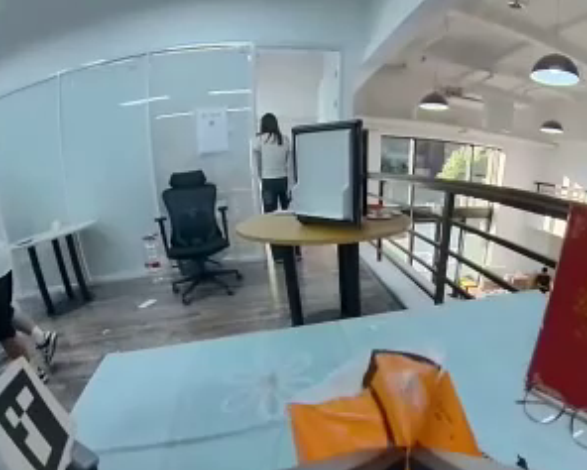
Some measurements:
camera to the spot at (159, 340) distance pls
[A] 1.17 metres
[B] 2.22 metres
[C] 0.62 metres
[B]
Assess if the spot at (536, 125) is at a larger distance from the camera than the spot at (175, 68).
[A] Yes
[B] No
[A]
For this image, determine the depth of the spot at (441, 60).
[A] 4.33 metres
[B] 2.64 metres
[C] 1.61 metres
[A]
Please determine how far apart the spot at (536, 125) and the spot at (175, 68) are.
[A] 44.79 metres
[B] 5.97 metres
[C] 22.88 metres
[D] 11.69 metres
[B]
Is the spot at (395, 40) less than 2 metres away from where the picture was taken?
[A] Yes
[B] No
[B]
